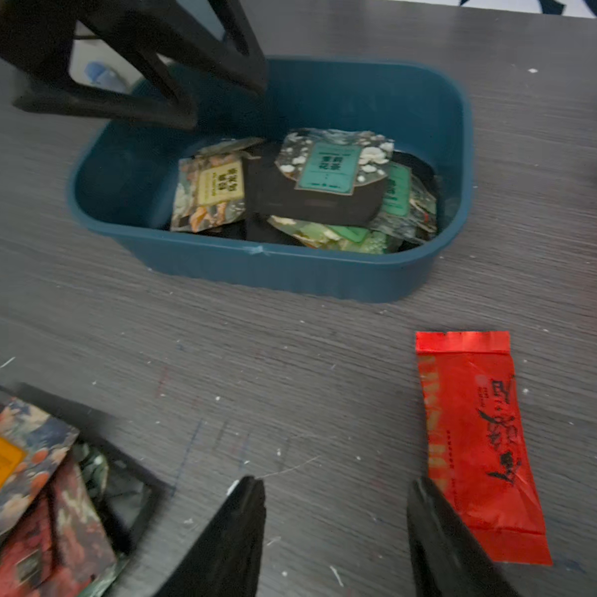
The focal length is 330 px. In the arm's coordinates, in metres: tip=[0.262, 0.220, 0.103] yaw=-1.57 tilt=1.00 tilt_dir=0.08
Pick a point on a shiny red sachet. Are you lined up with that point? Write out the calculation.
Shiny red sachet: pixel (474, 439)
Going straight down, the gripper lands at: (363, 500)
Gap right in the image ≈ 0.058 m
Gap up in the image ≈ 0.026 m
Image right, in the arm's axes = (cos(yaw), sin(yaw)) = (cos(-1.57), sin(-1.57)) = (0.001, -1.000)
Image up, in the arm's axes = (-sin(yaw), cos(yaw)) = (1.000, 0.001)
Move = gap right × image right + gap up × image up = 0.058 × (0.001, -1.000) + 0.026 × (1.000, 0.001) = (0.026, -0.058) m
New position = tip + move = (0.262, 0.220) + (0.026, -0.058) = (0.288, 0.162) m
Distance to move = √(0.026² + (-0.058)²) = 0.064 m
Lined up (within 0.02 m)? 0.064 ≥ 0.02, so no
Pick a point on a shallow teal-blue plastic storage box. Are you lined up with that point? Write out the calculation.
Shallow teal-blue plastic storage box: pixel (274, 274)
Going straight down, the gripper lands at: (363, 500)
Gap right in the image ≈ -0.050 m
Gap up in the image ≈ 0.109 m
Image right, in the arm's axes = (cos(yaw), sin(yaw)) = (cos(-1.57), sin(-1.57)) = (0.001, -1.000)
Image up, in the arm's axes = (-sin(yaw), cos(yaw)) = (1.000, 0.001)
Move = gap right × image right + gap up × image up = -0.050 × (0.001, -1.000) + 0.109 × (1.000, 0.001) = (0.109, 0.050) m
New position = tip + move = (0.262, 0.220) + (0.109, 0.050) = (0.371, 0.270) m
Distance to move = √(0.109² + 0.050²) = 0.120 m
Lined up (within 0.02 m)? 0.120 ≥ 0.02, so no
